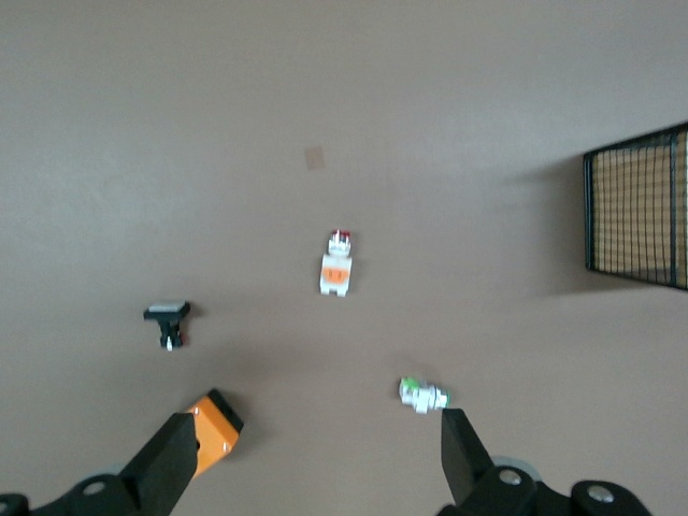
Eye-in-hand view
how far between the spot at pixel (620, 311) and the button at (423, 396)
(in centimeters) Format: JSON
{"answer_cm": 29.4}
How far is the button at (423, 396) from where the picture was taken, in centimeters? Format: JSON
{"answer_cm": 54.5}
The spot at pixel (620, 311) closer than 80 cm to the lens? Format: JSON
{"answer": true}
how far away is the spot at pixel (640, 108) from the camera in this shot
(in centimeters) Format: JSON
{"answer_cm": 53.1}
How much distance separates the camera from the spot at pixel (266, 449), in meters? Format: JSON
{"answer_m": 0.592}
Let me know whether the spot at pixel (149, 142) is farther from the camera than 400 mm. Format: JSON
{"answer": true}
